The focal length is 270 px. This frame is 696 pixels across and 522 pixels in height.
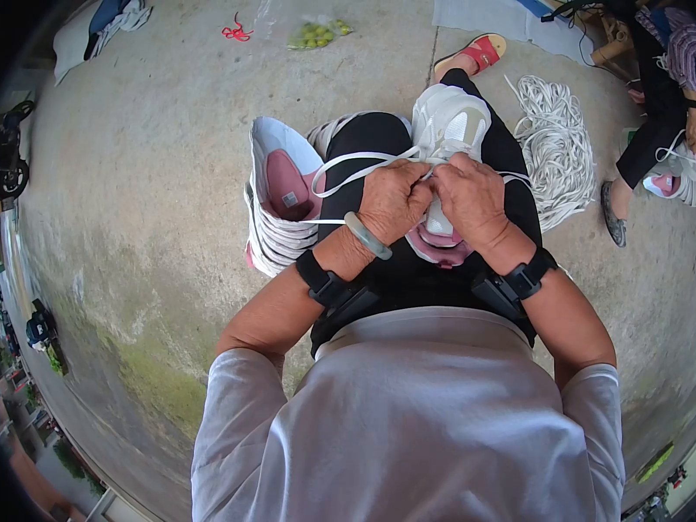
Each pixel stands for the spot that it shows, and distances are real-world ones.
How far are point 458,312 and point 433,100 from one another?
0.302 m

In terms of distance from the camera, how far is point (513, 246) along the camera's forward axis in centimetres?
23.9

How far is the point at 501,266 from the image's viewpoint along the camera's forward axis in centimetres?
25.1

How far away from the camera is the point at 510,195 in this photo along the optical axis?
0.309 meters

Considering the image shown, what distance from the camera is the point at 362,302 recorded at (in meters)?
0.307

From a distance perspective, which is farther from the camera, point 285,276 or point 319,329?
point 319,329

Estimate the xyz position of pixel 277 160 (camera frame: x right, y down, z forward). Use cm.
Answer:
(-14.2, -19.9, 49.1)

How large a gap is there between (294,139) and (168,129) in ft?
2.300

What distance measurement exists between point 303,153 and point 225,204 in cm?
43.6

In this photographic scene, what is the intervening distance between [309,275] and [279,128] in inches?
13.75

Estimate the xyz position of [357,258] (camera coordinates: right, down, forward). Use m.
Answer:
(0.009, -0.003, 0.270)

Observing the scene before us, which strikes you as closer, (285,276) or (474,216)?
(474,216)

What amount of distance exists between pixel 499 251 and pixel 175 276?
108.8cm

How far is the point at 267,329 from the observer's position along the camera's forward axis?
26.2 centimetres

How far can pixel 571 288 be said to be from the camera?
206mm

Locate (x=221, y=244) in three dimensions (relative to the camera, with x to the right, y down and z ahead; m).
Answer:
(-0.434, -0.059, 0.842)

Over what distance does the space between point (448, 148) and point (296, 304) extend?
10.13 inches

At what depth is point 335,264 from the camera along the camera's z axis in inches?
10.53

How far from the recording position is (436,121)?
31.1cm

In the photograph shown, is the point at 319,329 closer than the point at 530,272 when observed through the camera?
No

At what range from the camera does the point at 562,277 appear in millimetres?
214
